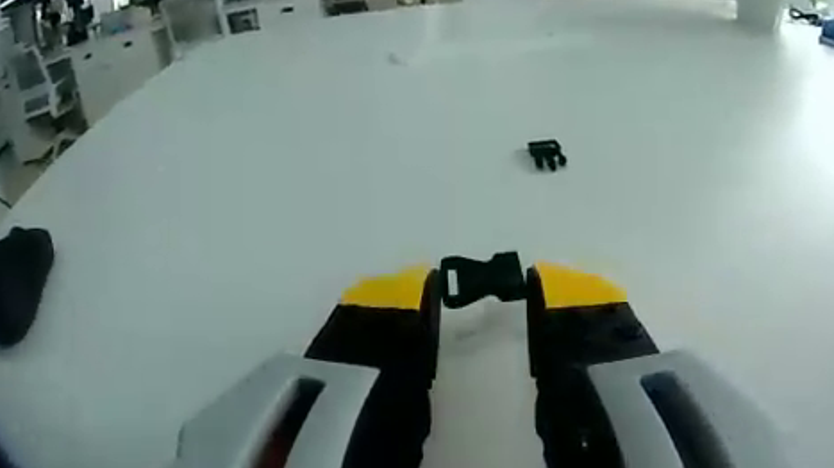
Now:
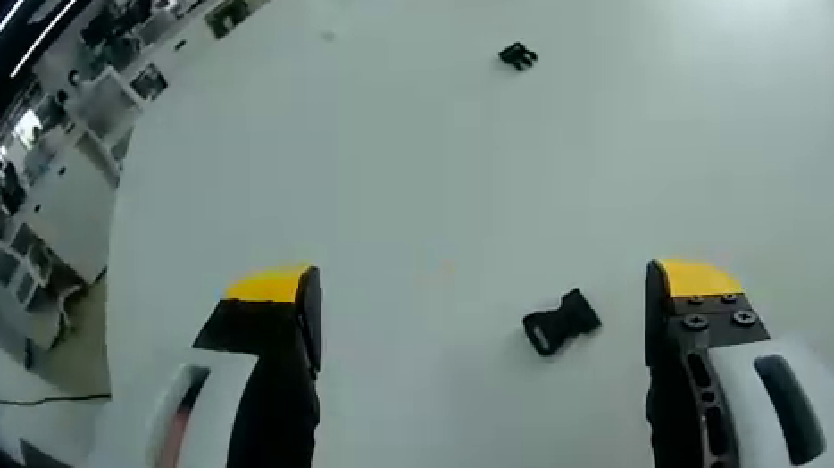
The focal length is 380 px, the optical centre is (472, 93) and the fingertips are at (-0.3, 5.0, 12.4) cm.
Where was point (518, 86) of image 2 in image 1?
[532, 184]
